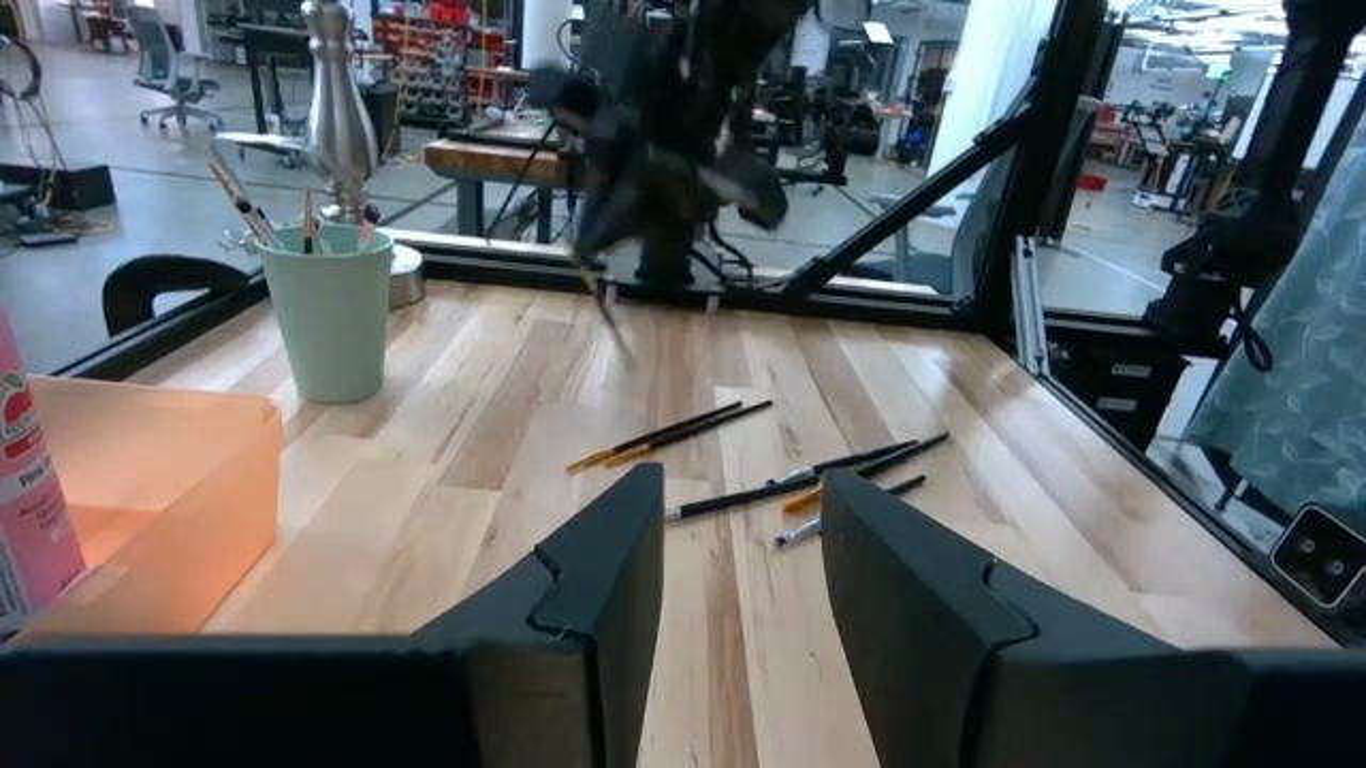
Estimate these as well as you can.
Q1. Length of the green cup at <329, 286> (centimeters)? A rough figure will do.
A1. 12 cm

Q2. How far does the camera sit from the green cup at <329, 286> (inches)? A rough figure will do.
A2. 17 in

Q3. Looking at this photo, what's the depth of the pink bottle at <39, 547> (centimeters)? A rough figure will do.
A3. 26 cm

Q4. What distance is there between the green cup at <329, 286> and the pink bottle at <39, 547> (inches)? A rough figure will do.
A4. 9 in

